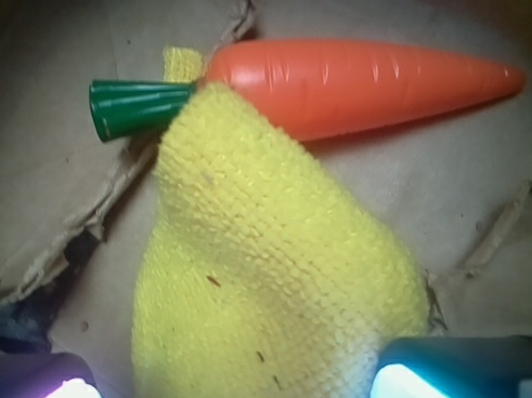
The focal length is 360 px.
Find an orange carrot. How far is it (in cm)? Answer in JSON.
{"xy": [365, 84], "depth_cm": 9.9}
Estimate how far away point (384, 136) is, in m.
0.116
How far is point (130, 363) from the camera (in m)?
0.119
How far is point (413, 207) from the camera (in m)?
0.111
